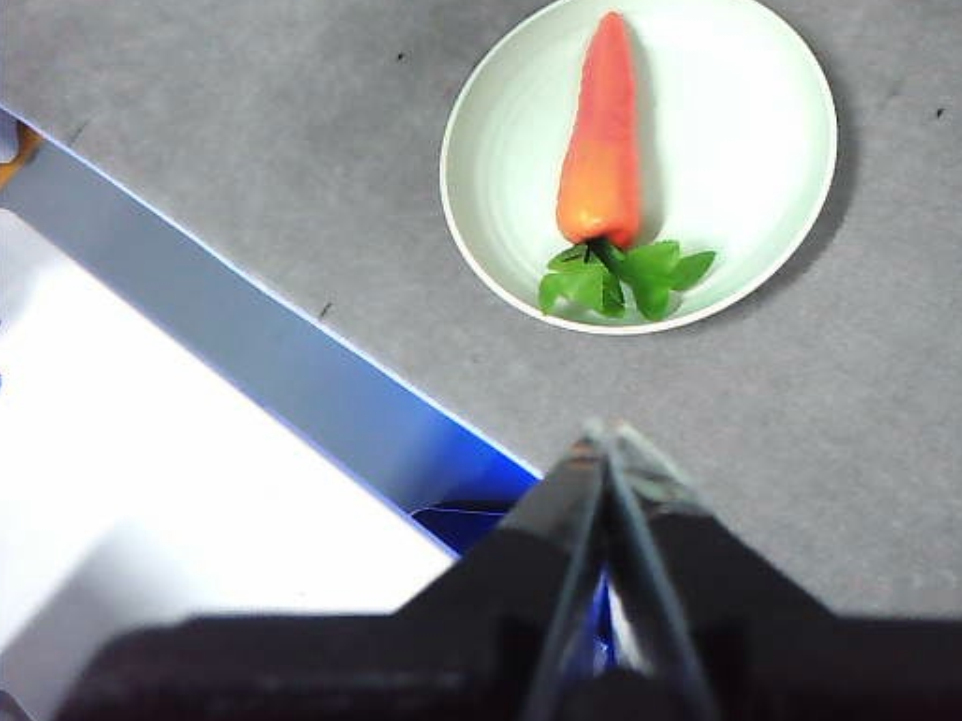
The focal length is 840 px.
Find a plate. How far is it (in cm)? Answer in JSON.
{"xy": [736, 107], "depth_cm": 43.3}
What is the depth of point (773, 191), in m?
0.411
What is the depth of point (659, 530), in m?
0.096
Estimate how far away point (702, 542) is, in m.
0.094
